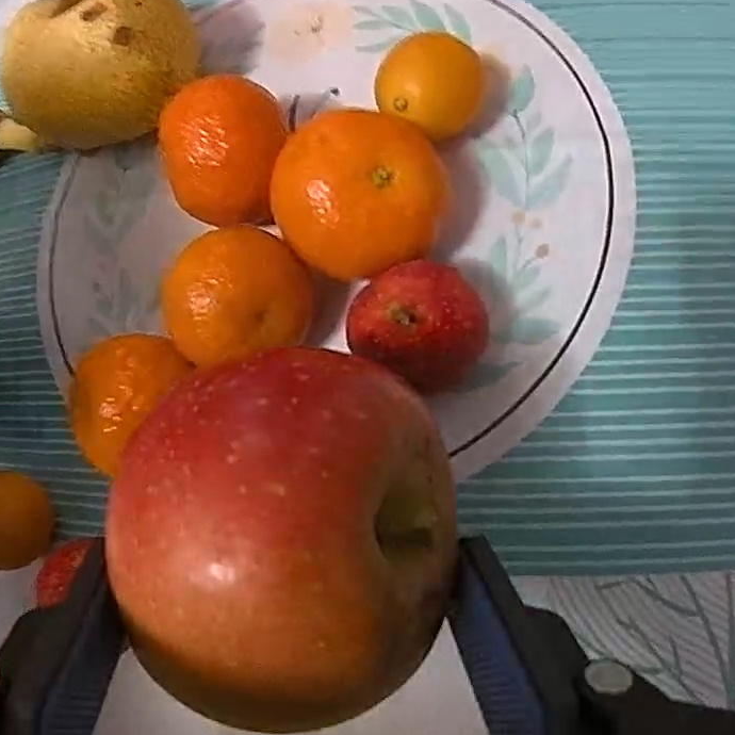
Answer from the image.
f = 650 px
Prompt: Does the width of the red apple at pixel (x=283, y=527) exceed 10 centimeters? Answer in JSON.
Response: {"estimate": false}

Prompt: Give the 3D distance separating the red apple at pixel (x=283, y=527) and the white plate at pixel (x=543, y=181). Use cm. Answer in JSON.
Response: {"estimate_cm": 13.6}

